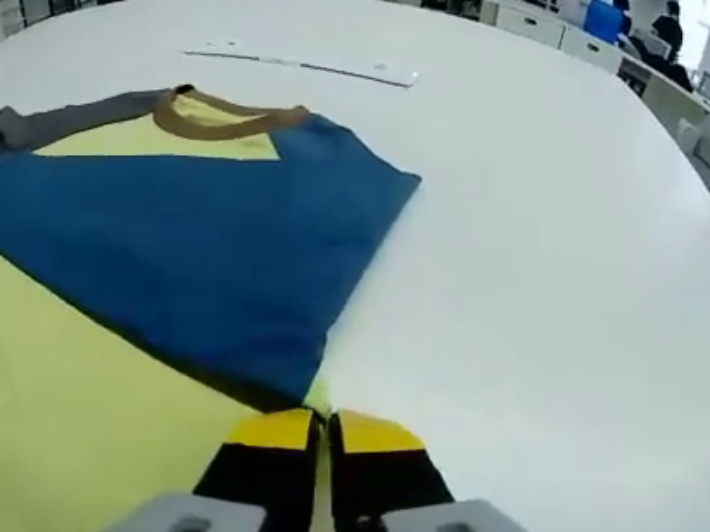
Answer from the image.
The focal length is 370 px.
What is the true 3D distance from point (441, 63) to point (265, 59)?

around 225 millimeters

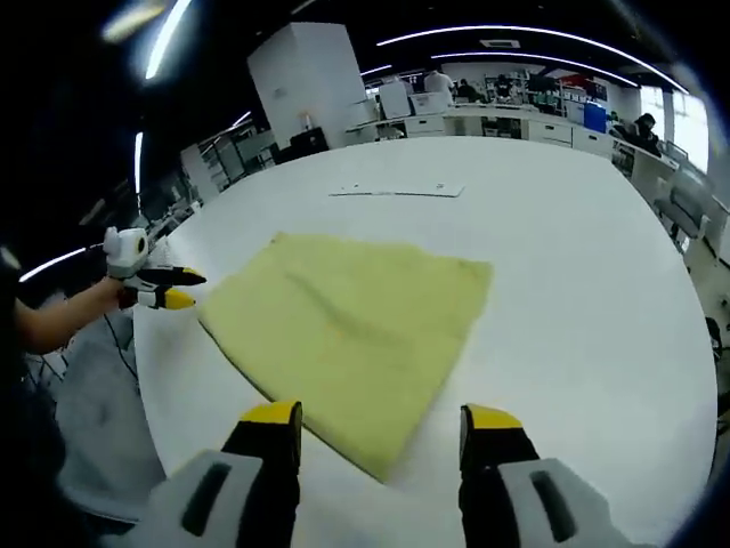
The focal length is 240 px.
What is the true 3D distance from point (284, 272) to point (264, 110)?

around 3265 millimeters

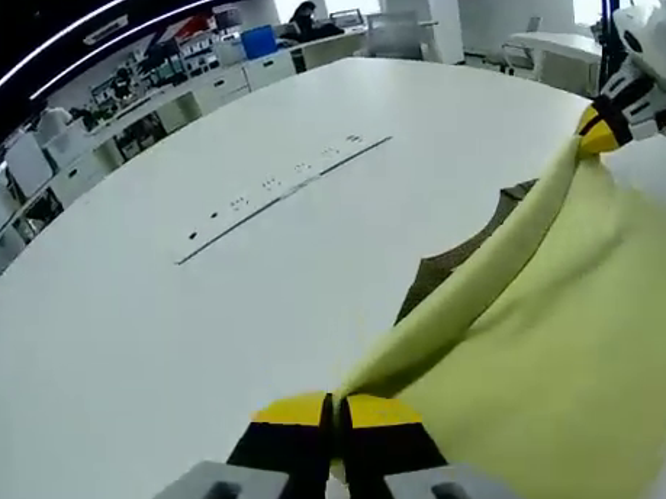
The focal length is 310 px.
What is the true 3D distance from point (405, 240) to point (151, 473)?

around 248 millimeters

